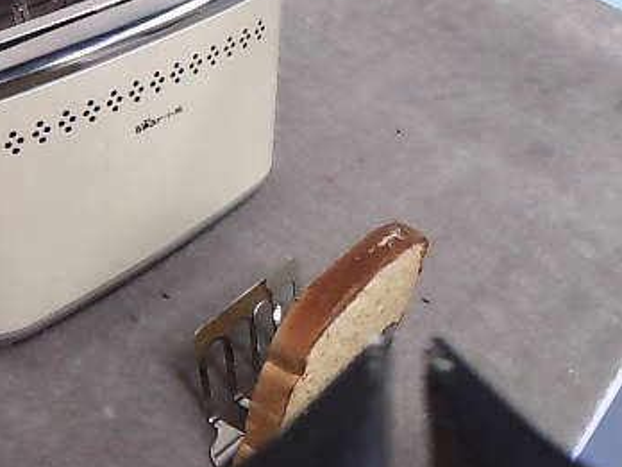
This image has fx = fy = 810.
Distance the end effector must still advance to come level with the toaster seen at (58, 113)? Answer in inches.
10.0 inches
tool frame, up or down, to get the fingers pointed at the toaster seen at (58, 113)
down
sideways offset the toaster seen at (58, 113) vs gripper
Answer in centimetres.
left 16.3 centimetres
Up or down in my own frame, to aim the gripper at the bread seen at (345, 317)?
down
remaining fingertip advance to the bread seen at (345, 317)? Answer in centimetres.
18.1 centimetres
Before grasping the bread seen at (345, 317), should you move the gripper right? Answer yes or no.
no
